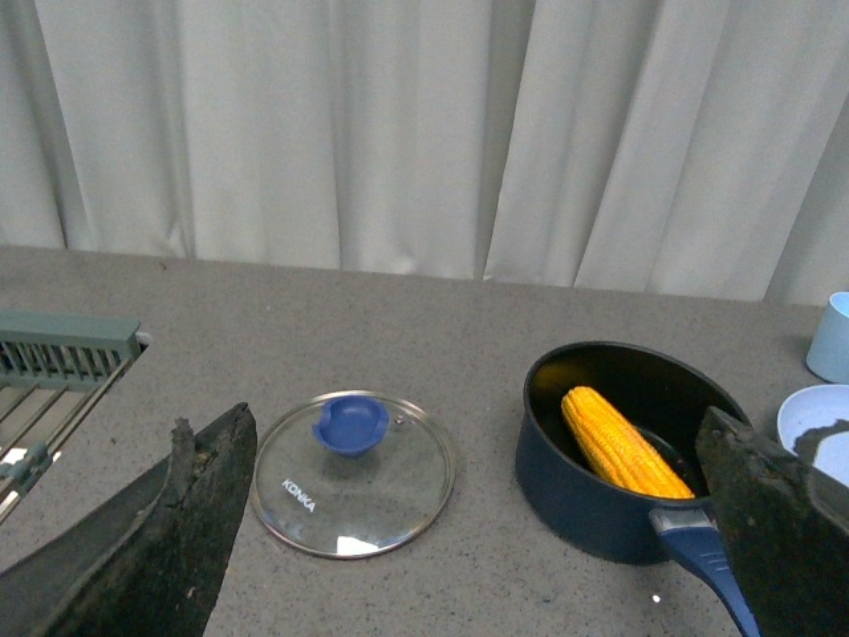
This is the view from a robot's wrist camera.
[request] you need to point at the pot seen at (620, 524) - up or down in your camera picture?
[reply] Down
[request] teleop check: sideways distance from claw to the pot? Use centimeters.
[reply] Right: 12.4 cm
